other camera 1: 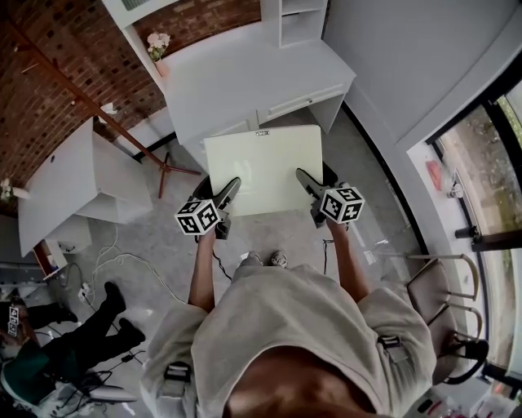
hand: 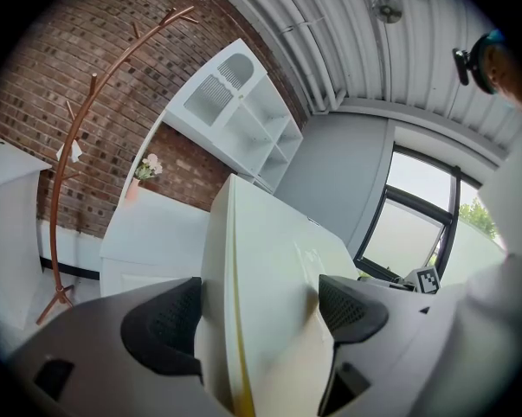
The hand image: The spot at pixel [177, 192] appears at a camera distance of 91.7 centimeters.
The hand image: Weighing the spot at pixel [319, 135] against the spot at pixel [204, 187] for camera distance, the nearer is the spot at pixel [204, 187].
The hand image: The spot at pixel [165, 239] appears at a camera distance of 64.2 centimeters.
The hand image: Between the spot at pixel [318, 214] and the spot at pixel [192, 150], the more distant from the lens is the spot at pixel [318, 214].
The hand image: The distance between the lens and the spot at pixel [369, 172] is 103.0 centimeters.
